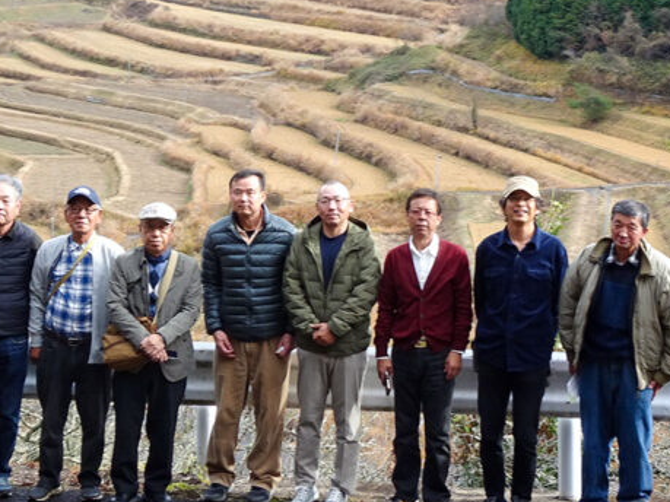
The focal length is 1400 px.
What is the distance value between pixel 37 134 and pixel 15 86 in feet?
33.9

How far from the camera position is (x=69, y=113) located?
166 feet

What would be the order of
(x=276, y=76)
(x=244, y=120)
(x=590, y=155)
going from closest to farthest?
(x=590, y=155), (x=244, y=120), (x=276, y=76)

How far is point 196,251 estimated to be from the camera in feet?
108

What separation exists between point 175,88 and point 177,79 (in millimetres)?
1741

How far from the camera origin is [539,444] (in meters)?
7.49

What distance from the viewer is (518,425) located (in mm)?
6370

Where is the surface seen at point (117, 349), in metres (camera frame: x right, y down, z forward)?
(-1.00, 0.45, 6.48)

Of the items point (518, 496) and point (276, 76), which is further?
point (276, 76)

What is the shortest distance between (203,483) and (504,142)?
3689 cm

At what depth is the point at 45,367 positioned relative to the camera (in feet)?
21.8

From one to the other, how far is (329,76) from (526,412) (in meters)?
50.6

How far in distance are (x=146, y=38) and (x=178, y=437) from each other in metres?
59.2

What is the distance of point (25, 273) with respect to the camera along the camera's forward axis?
673 centimetres

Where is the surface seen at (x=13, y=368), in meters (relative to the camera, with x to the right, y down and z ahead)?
(-1.54, 0.56, 6.71)

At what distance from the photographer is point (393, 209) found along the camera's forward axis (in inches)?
1394

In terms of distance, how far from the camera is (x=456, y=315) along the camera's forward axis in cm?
645

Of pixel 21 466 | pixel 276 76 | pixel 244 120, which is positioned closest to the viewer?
pixel 21 466

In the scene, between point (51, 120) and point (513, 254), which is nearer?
point (513, 254)

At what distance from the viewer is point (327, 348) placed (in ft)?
21.6

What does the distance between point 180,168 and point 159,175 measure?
1.33 metres

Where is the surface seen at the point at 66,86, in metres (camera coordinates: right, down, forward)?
(-10.56, -6.46, 54.88)
